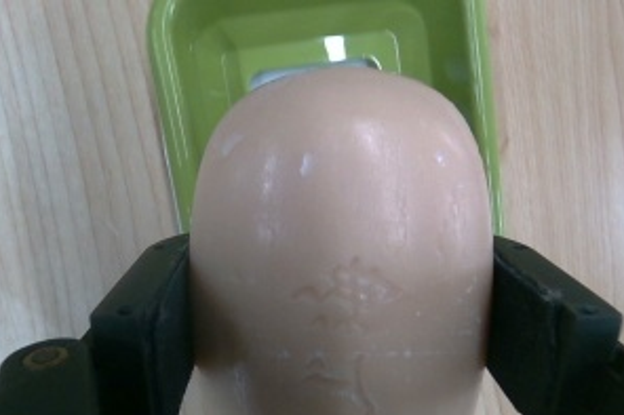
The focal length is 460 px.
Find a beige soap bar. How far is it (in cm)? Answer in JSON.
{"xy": [342, 253], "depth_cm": 7.5}
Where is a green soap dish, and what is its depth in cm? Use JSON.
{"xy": [226, 45], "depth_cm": 14.1}
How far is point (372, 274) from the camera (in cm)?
7.6
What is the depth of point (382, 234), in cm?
7.5
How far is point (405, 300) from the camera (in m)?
0.078
